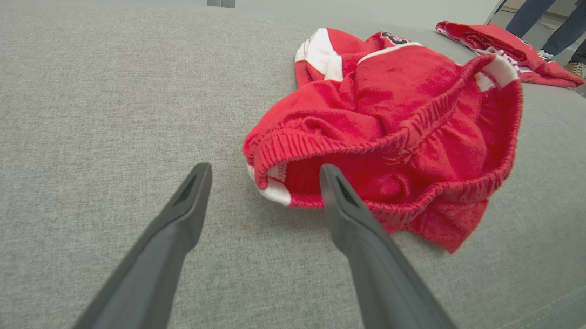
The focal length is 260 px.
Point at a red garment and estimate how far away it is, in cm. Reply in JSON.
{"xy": [410, 144], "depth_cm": 13.7}
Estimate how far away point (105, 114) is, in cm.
19.5
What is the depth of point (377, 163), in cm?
14.3
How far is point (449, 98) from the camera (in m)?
0.146
